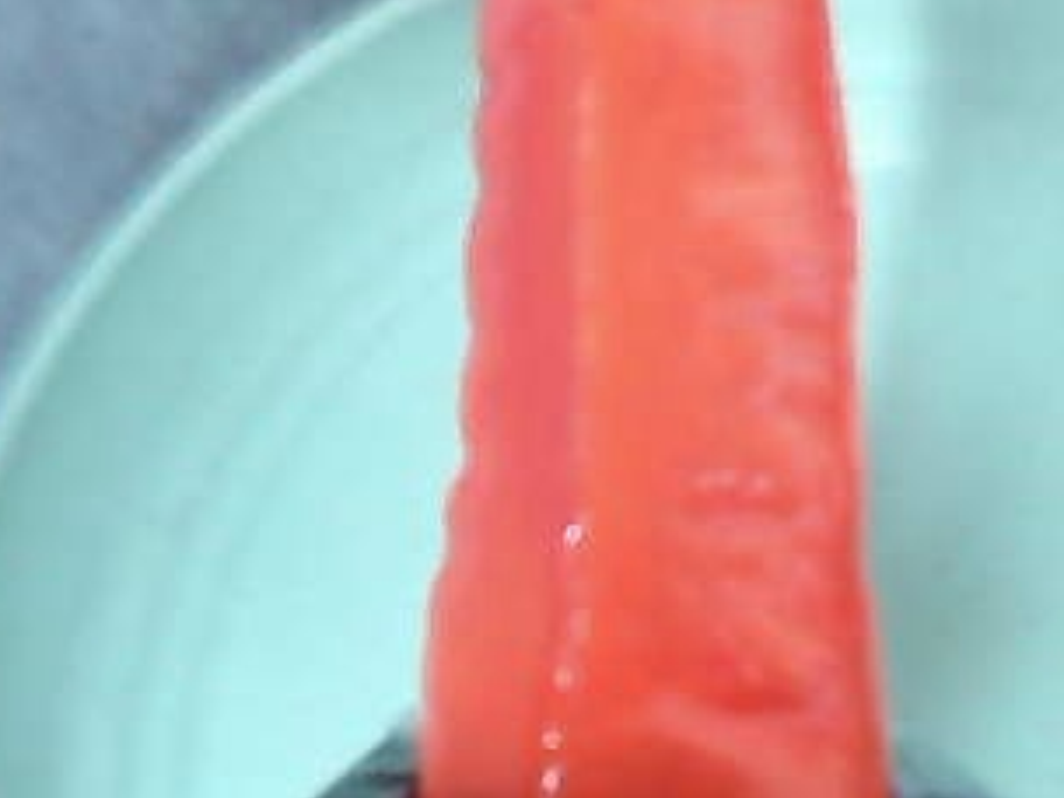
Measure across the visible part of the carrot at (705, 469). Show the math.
True span ≈ 2.8 cm
Endpoints: (460, 469), (859, 469)
Span in pixels = 859 - 460 = 399 px
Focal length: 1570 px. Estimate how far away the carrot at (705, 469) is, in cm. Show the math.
Depth = focal length × true span / span in pixels = 1570 × 2.8 / 399 = 11.0 cm
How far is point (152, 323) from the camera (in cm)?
22.1
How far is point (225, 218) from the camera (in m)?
0.223
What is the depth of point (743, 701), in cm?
9.9
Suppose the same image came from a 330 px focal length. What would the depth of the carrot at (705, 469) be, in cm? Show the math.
Depth = focal length × true span / span in pixels = 330 × 2.8 / 399 = 2.3 cm
